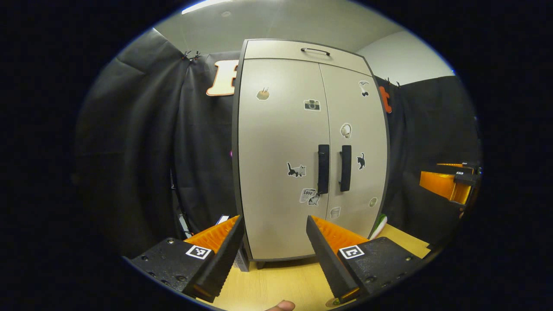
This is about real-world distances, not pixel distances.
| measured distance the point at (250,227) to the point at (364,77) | 0.69 m. |
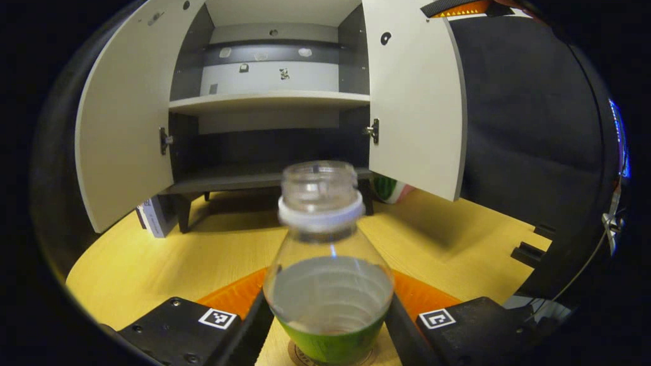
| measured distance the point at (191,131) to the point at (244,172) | 0.23 m. |
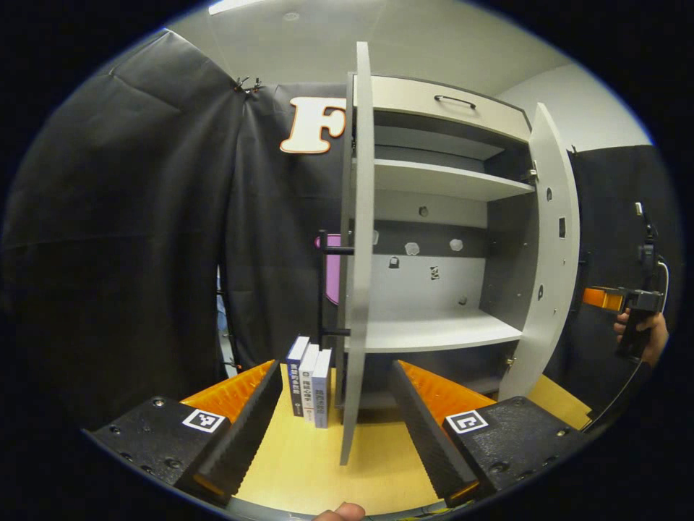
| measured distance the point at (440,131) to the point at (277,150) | 0.55 m. |
